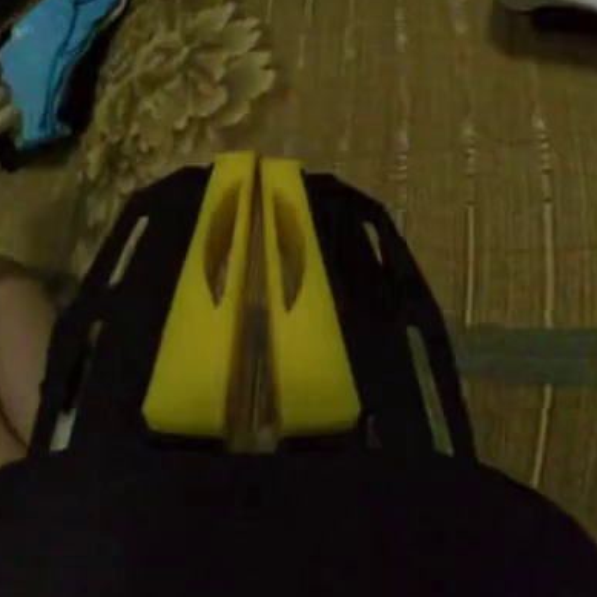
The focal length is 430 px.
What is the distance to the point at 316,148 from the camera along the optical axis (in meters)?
0.45

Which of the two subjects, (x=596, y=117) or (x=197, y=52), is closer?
(x=596, y=117)

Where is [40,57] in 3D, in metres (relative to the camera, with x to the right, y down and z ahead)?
(-0.492, -0.430, 0.632)

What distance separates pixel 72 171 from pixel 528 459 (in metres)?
0.80

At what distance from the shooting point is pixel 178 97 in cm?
57.6

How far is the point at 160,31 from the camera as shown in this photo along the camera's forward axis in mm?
637

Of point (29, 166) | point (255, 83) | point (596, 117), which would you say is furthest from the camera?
point (29, 166)

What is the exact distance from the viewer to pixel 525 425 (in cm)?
32.2

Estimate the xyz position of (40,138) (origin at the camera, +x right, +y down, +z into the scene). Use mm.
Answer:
(-456, -259, 636)

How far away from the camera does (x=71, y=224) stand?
0.68 meters

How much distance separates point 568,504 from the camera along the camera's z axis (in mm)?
292

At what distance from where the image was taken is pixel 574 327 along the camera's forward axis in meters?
0.31

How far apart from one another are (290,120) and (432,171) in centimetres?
18.4

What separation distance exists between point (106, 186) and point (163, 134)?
0.14 meters

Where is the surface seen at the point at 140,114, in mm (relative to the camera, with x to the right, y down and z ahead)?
(-257, -289, 621)

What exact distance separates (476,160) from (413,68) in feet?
0.41

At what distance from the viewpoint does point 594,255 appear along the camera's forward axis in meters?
0.30

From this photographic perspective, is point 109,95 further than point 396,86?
Yes

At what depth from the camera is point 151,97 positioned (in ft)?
2.01

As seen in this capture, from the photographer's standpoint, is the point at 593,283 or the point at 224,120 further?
the point at 224,120

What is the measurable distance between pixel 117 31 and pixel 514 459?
37.48 inches

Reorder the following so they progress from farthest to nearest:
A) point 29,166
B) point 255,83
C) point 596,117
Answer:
point 29,166
point 255,83
point 596,117

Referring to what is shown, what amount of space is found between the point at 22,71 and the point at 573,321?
0.94 m
